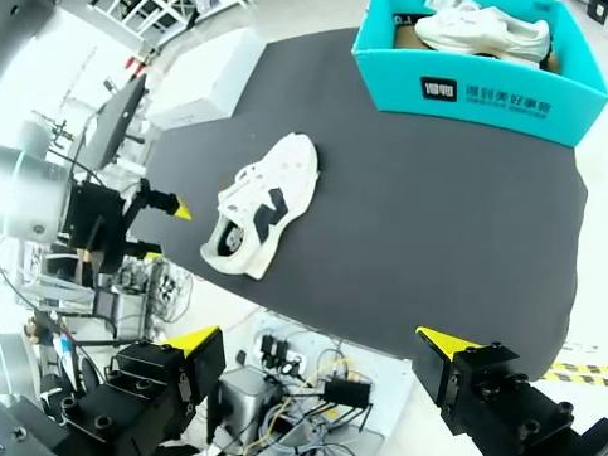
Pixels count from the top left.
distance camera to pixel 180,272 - 1.761 metres.
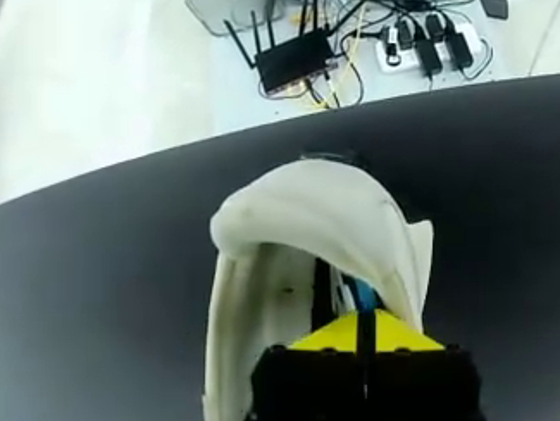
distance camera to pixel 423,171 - 0.188 metres.
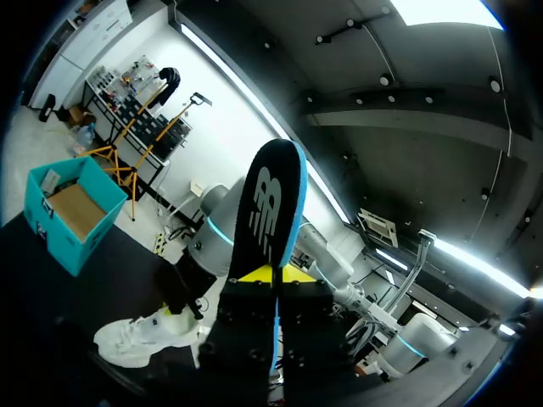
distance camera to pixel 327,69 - 2.265 metres.
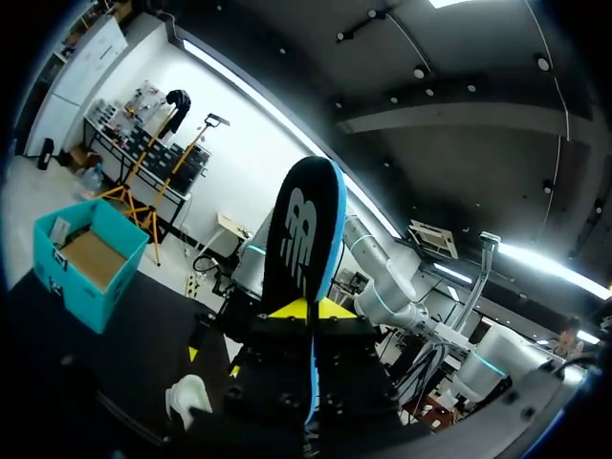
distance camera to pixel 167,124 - 1.909 metres.
